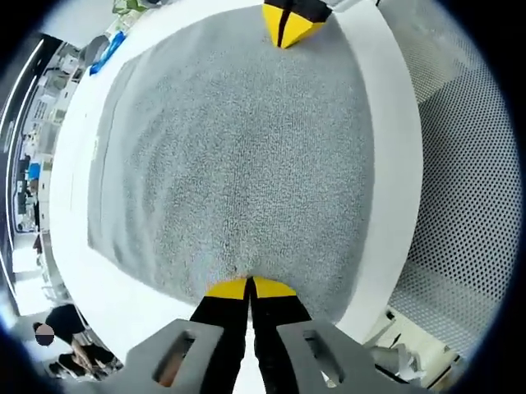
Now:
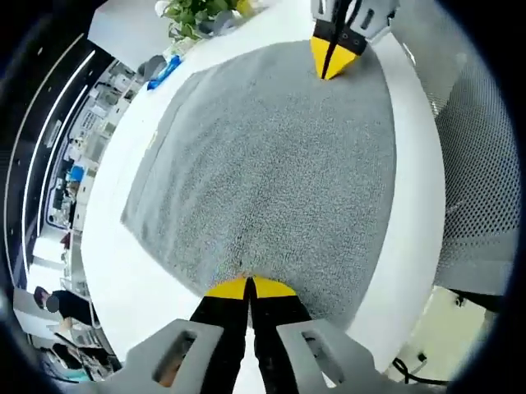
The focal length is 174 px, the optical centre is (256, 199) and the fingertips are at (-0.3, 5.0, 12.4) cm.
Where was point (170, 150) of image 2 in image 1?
[117, 158]
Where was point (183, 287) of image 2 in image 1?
[183, 303]
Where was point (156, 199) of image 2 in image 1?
[118, 217]
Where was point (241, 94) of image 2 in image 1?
[187, 75]
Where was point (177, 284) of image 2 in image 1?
[175, 301]
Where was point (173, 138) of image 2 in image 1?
[117, 142]
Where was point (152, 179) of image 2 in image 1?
[107, 194]
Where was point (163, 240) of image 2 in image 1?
[141, 260]
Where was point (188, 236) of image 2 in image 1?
[168, 252]
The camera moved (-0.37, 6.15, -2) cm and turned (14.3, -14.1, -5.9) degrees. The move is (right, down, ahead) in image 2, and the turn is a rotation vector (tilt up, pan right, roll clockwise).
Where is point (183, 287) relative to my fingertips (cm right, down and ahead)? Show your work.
Same point in image 1: (183, 303)
Lens distortion: too large to triangulate
Depth ≈ 15.0 cm
Right of the camera ≈ -7.4 cm
Down from the camera ≈ 9.0 cm
From the fingertips = (right, down, depth) − fingertips = (-7.4, 9.0, 15.0) − (-0.3, 5.0, 12.4) = (-7.1, 4.0, 2.6) cm
Between the fingers? no
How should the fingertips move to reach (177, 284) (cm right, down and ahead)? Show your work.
Same point in image 1: (175, 301)
Lens distortion: too large to triangulate
Depth ≈ 15.5 cm
Right of the camera ≈ -8.4 cm
Down from the camera ≈ 9.0 cm
From the fingertips = (right, down, depth) − fingertips = (-8.4, 9.0, 15.5) − (-0.3, 5.0, 12.4) = (-8.1, 4.0, 3.1) cm
Between the fingers? no
